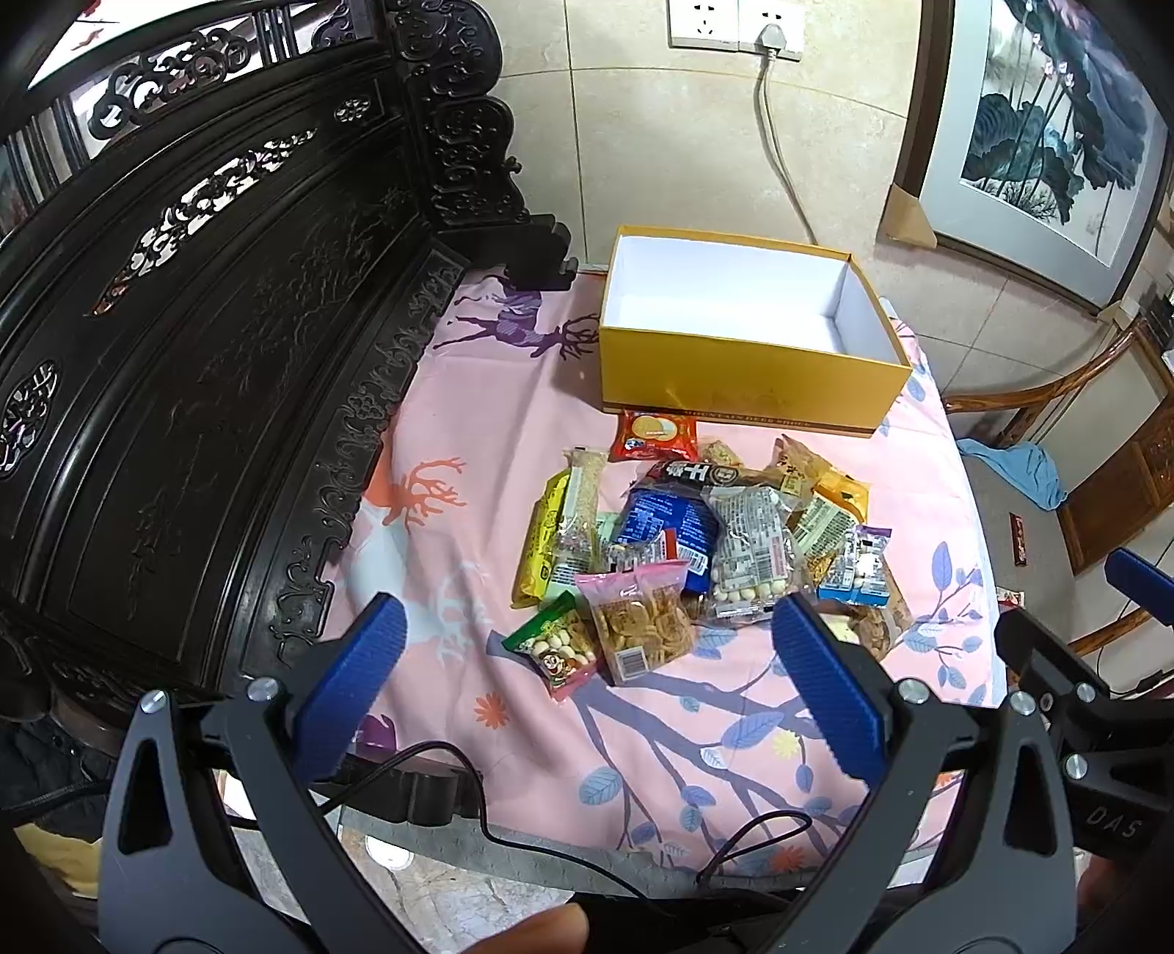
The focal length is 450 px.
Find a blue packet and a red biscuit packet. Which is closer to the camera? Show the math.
Blue packet: at (650, 511), depth ≈ 37.9 cm
Red biscuit packet: at (646, 435), depth ≈ 45.2 cm
Depths: 37.9 < 45.2
Answer: blue packet
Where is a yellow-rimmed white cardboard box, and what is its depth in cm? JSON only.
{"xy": [784, 329], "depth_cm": 56.2}
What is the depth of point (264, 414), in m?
0.312
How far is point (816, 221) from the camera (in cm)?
55.1
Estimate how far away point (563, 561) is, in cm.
39.6
